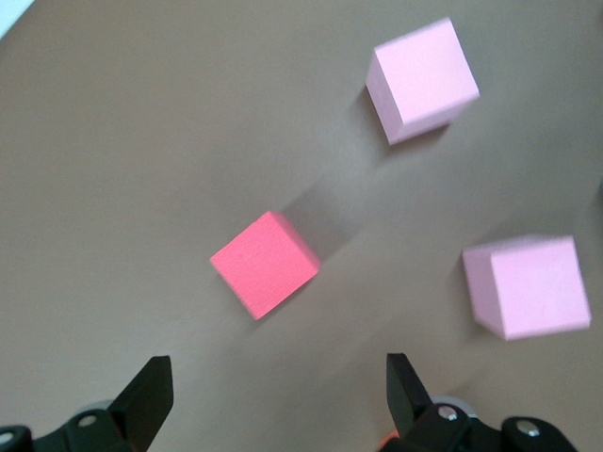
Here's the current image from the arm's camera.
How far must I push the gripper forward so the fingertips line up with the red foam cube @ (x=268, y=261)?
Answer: Around 115 millimetres forward.
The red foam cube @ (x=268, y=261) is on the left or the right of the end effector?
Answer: For the red foam cube @ (x=268, y=261), it's left.
